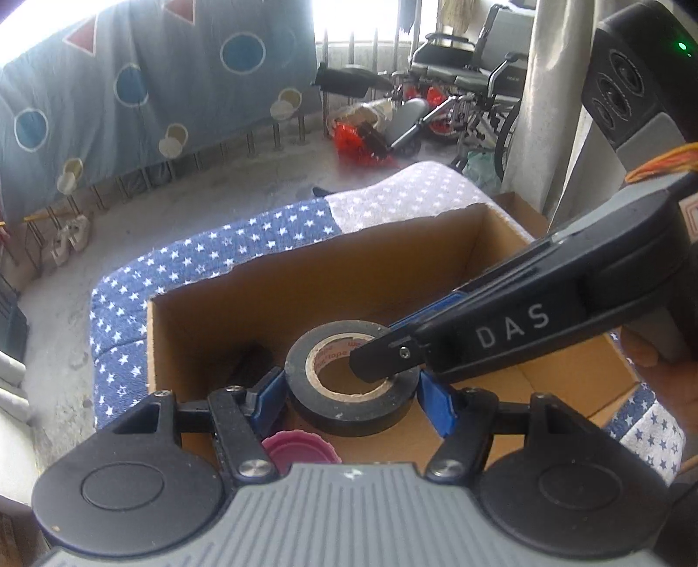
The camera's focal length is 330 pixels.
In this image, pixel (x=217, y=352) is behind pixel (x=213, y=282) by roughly 2 inches.
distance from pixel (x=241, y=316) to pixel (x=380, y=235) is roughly 5 inches
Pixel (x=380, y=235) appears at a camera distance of 10 inches.
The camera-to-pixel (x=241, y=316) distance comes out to 10 inches.
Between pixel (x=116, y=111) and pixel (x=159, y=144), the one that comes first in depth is pixel (x=116, y=111).
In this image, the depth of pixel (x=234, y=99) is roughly 49 inches.
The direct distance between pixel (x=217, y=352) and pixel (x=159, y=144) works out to 56 inches.
